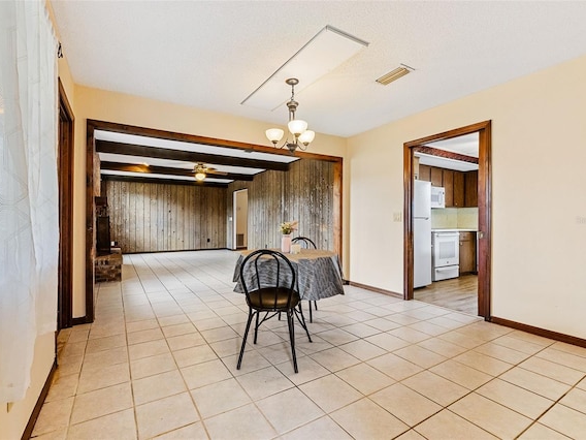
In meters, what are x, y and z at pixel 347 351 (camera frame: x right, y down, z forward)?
(0.44, 1.09, 2.49)

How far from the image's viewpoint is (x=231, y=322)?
10.3 feet

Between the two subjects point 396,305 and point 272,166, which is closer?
point 396,305

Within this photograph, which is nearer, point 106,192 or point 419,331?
point 419,331

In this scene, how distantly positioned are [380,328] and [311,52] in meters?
2.62

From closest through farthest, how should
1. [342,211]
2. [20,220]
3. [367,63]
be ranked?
[20,220] → [367,63] → [342,211]

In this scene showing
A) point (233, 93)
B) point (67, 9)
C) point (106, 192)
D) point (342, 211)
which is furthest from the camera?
point (106, 192)

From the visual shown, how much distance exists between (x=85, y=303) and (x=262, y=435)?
257 centimetres

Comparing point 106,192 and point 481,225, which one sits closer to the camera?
point 481,225

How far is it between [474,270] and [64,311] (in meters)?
6.86

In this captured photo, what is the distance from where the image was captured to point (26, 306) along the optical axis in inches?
38.7

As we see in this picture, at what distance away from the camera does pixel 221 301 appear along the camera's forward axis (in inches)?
156

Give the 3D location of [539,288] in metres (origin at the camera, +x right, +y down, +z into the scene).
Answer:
(2.33, 0.65, 2.92)

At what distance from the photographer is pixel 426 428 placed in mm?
1597

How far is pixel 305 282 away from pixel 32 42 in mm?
2173

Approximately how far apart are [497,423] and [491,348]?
3.65 ft

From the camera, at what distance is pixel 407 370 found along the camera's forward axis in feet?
7.21

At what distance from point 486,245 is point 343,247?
2122mm

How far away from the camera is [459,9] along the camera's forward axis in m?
2.03

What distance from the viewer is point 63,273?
2.88m

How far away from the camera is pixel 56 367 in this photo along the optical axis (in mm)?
2092

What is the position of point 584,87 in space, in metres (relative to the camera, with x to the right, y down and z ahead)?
(2.49, -1.13, 2.65)

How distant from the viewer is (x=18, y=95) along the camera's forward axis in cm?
92
